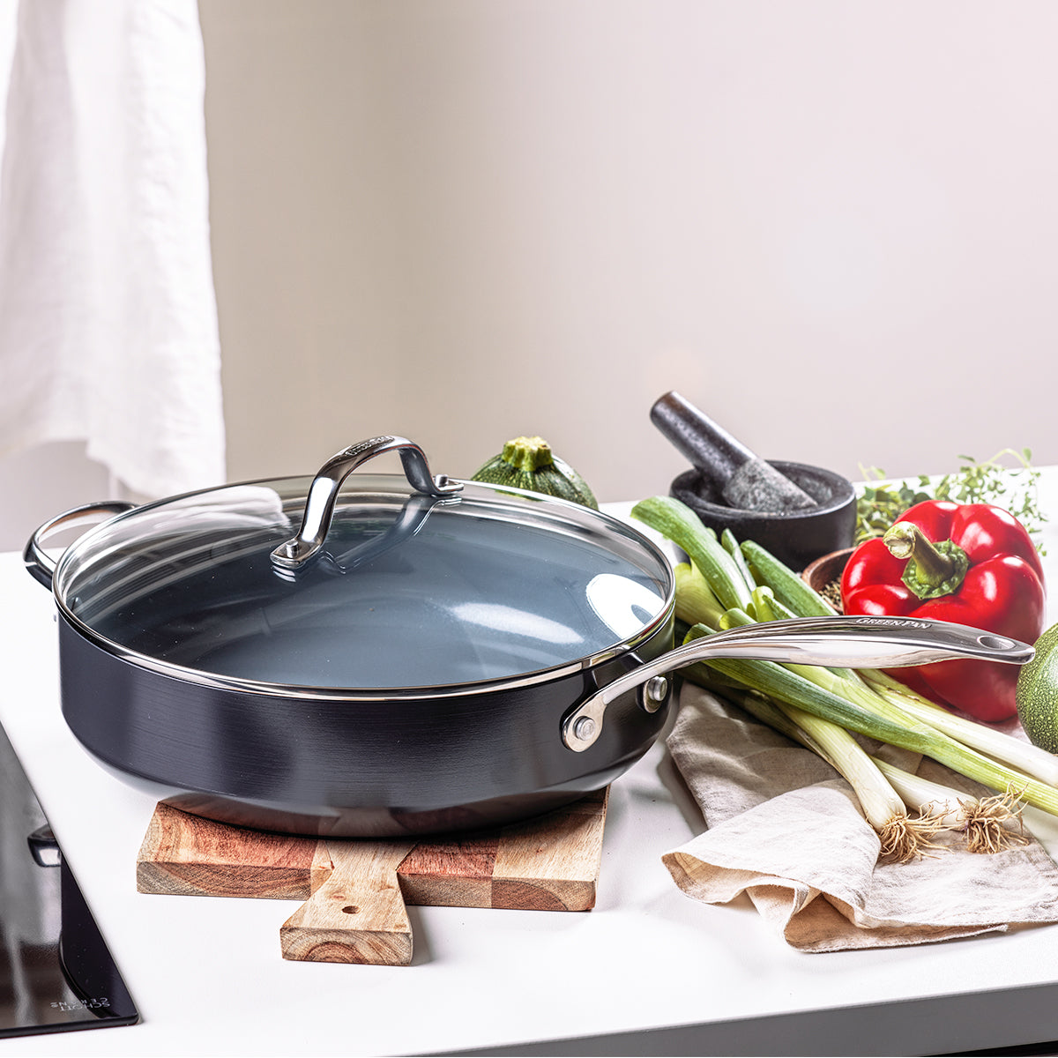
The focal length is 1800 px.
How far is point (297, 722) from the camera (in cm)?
71.4
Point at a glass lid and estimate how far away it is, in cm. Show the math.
Pixel: (364, 582)
Edge pixels: (55, 582), (668, 582)
Span in the image = 668 - 55 = 613 px
Actual span ≈ 27.3 cm
Distance = focal length * actual span / span in the image = 1800 * 27.3 / 613 = 80.2 cm
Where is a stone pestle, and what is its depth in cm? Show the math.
Pixel: (726, 460)
Edge pixels: (655, 403), (803, 509)
Span in the image = sqrt((803 - 655)^2 + (509 - 403)^2) = 182 px
Actual span ≈ 11.3 cm
Distance = focal length * actual span / span in the image = 1800 * 11.3 / 182 = 111.8 cm
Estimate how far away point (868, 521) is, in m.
1.14
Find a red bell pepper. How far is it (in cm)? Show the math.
Pixel: (956, 592)
Edge pixels: (909, 509), (1015, 712)
Span in the image = sqrt((1015 - 909)^2 + (712 - 509)^2) = 229 px
Actual span ≈ 12.0 cm
Distance = focal length * actual span / span in the image = 1800 * 12.0 / 229 = 94.3 cm
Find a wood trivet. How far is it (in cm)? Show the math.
Pixel: (377, 874)
Edge pixels: (137, 880), (597, 871)
Span in the image = sqrt((597 - 137)^2 + (880 - 871)^2) = 460 px
Actual span ≈ 19.1 cm
Distance = focal length * actual span / span in the image = 1800 * 19.1 / 460 = 74.7 cm
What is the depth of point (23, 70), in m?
1.46
